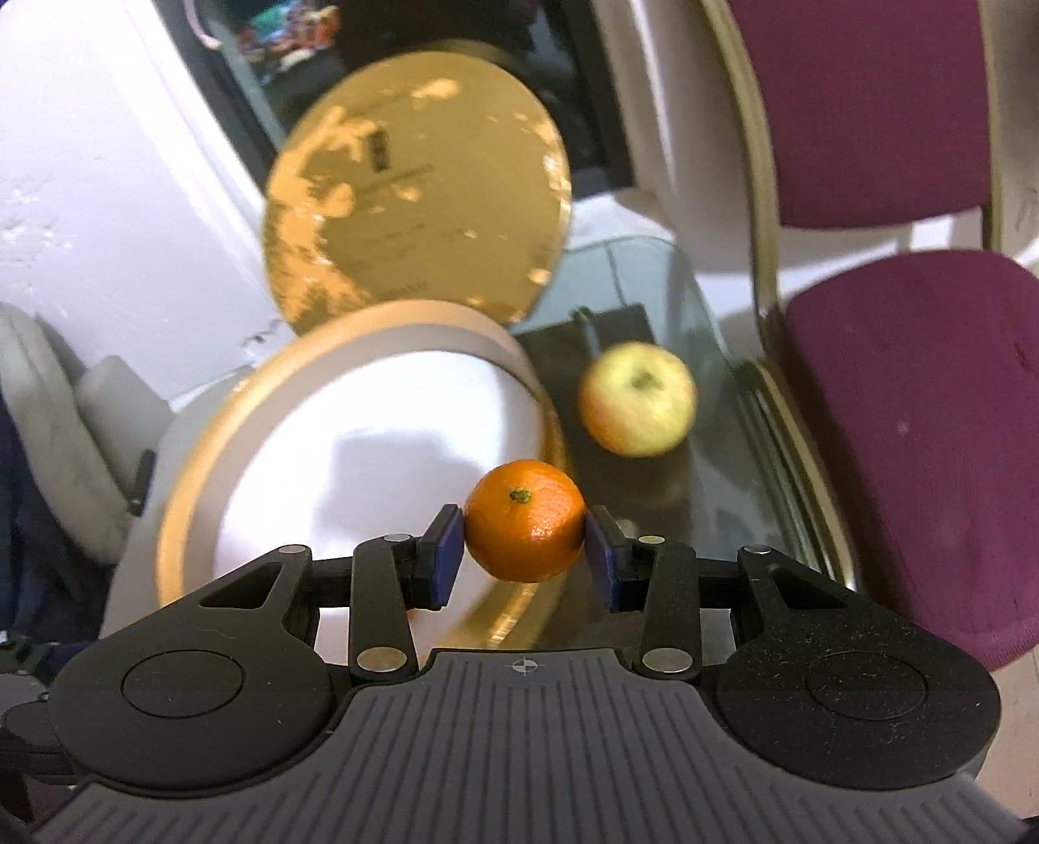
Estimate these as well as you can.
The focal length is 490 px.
Query: Find the true width of the apple. In centimeters, please. Reply in plain English.
Result: I'd say 8.1 cm.
Query: Which sits in front relative to the camera, the round gold board at pixel (423, 180) or the apple? Reply in plain English.
Result: The apple, by the look of it.
Query: How far from the apple at pixel (636, 397) is the round gold board at pixel (423, 180)? In centimeters, please. Reply in plain English.
Result: Roughly 31.8 cm.
